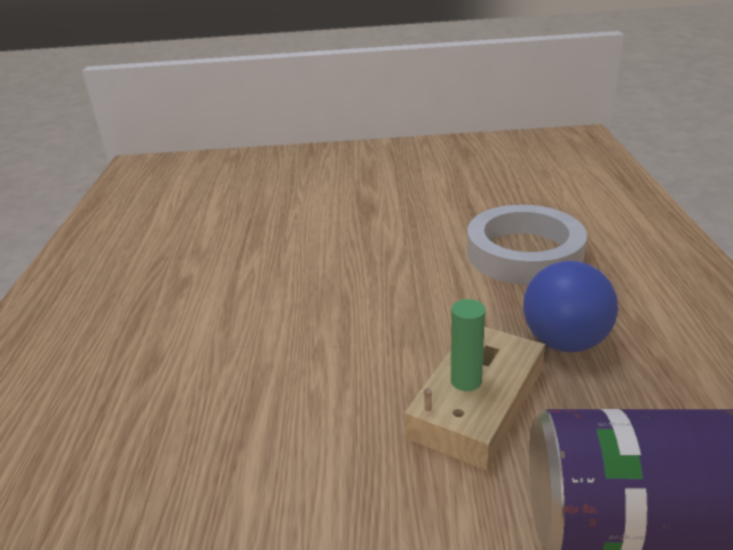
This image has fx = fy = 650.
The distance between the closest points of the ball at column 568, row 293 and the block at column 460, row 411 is 0.6 cm.
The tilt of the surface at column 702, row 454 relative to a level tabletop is 20°.
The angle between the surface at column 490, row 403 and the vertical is 90°.
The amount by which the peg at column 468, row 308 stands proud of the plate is 5.9 cm.
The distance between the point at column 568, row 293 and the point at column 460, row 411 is 11.4 cm.
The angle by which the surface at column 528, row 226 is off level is 90°.
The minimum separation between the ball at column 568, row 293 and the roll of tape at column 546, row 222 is 4.7 cm.
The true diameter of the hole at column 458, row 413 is 0.7 cm.
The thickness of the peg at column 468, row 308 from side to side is 2.1 cm.
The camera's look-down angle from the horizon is 33°.
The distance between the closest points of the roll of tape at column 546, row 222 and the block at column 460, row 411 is 9.6 cm.
